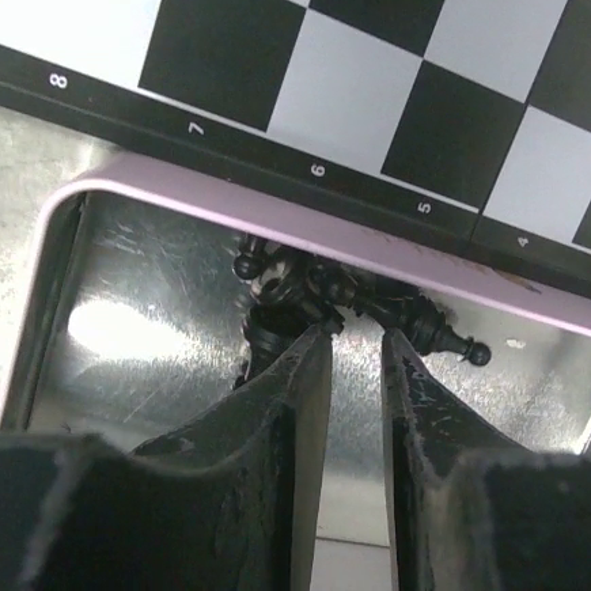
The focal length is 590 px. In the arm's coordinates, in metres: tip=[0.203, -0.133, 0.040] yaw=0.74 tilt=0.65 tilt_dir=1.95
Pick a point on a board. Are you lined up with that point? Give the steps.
Board: pixel (474, 91)
Where the gripper would land if lowered straight down: (339, 309)
Error right in the picture ~ 0.036 m
Error up in the picture ~ 0.060 m
Picture right, in the arm's axes = (cos(yaw), sin(yaw)) = (cos(0.74), sin(0.74)) = (0.738, 0.674)
Picture up, in the arm's axes = (-sin(yaw), cos(yaw)) = (-0.674, 0.738)
Move = error right * picture right + error up * picture up = 0.036 * (0.738, 0.674) + 0.060 * (-0.674, 0.738) = (-0.014, 0.069) m
Target = tip + move = (0.203, -0.133) + (-0.014, 0.069) = (0.189, -0.064) m
Length of the move = sqrt((-0.014)**2 + 0.069**2) = 0.070 m
Lined up (within 0.02 m)? 0.070 >= 0.02, so no
